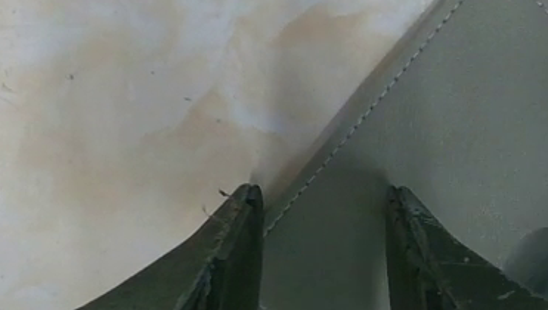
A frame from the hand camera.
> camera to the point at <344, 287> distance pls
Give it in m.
0.162 m.
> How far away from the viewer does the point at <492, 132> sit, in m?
0.155 m.
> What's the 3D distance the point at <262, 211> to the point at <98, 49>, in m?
0.052 m.
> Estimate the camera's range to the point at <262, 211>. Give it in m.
0.149 m.
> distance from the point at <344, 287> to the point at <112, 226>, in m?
0.059 m.
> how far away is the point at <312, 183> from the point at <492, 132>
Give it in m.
0.047 m.
